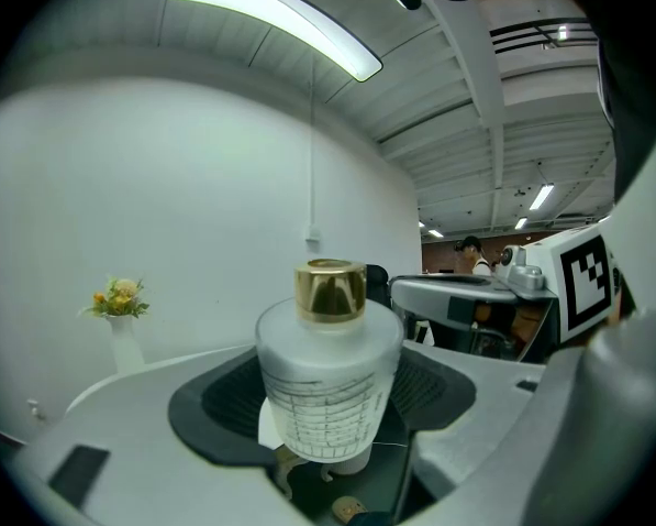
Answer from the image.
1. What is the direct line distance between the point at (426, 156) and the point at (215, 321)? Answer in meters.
2.90
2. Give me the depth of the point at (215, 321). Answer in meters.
0.63
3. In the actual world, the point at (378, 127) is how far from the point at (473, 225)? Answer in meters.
5.01
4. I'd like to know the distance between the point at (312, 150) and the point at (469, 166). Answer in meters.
2.54
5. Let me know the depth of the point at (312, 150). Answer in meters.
1.06
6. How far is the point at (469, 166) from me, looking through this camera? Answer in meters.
1.88
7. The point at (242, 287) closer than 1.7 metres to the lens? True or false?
True
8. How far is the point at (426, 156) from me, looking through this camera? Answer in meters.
1.92
